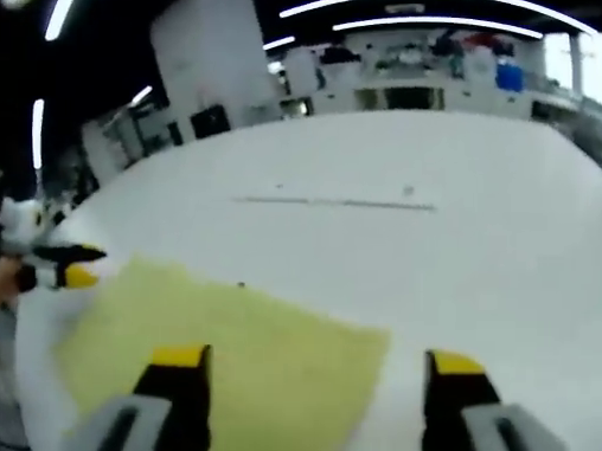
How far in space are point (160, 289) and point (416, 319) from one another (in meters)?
0.271

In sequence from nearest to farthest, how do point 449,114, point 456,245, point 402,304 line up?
point 402,304
point 456,245
point 449,114

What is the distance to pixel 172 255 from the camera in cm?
31.7

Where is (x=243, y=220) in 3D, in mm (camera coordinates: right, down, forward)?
(-81, -7, 345)

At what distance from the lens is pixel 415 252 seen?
0.707 feet

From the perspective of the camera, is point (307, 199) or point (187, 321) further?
point (307, 199)

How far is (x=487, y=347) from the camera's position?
0.392 feet

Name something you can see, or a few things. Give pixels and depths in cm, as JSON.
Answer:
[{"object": "garment", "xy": [232, 366], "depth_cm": 16.1}]

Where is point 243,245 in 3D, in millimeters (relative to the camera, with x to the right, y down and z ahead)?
(-69, 24, 294)

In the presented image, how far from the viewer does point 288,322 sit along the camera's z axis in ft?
0.606

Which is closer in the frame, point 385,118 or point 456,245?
point 456,245

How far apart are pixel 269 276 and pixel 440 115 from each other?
28.19 inches

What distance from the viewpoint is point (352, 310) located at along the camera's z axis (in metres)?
0.182

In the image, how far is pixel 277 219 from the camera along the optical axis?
324 mm

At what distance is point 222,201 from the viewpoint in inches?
16.77

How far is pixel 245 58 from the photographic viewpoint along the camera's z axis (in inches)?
98.43

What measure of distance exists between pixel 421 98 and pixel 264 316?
10.684 feet

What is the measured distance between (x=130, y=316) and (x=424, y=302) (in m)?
0.305
